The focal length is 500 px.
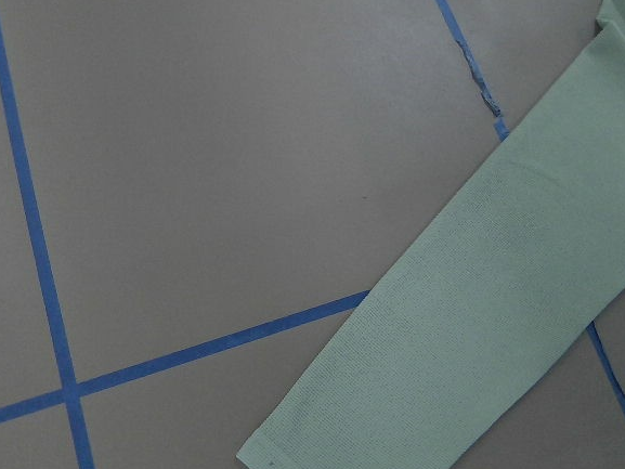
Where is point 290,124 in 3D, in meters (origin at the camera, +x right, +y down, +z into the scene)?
(-0.019, -0.095, 0.434)

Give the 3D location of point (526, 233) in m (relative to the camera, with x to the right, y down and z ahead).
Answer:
(0.182, -0.001, 0.431)

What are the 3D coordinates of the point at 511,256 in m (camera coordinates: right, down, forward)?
(0.166, 0.018, 0.424)

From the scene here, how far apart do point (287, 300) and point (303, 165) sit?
0.115m

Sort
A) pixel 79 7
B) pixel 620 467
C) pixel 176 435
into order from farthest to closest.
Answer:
pixel 79 7 > pixel 620 467 > pixel 176 435

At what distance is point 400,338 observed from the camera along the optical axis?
0.394 m

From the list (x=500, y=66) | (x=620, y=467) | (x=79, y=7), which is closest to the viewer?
(x=620, y=467)

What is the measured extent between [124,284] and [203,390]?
0.100 meters

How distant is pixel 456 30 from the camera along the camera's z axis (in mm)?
482

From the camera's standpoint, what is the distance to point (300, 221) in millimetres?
411

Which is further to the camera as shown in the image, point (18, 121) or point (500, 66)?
point (500, 66)

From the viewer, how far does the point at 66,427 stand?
34.9 centimetres

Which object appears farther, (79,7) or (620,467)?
(79,7)

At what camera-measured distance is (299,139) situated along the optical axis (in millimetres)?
431

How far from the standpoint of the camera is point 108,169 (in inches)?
15.88

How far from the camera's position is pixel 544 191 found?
1.459 feet

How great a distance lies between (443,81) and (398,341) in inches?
9.45

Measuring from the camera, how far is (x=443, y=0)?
0.490 m

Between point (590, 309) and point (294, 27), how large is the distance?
0.354 metres

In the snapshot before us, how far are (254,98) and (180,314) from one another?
0.194 m

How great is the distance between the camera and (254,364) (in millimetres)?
377

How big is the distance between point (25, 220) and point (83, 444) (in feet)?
0.571
